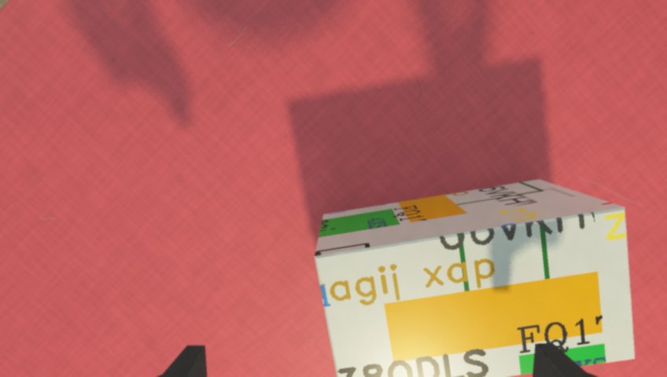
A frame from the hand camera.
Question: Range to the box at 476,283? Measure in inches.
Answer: About 6.7 inches.

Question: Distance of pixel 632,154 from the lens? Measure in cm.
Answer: About 23.3 centimetres.

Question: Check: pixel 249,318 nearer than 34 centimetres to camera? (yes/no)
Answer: Yes.

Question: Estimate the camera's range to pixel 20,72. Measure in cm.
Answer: About 23.4 centimetres.

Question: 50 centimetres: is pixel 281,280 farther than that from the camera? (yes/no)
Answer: No.

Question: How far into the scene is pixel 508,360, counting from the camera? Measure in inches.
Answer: About 6.9 inches.

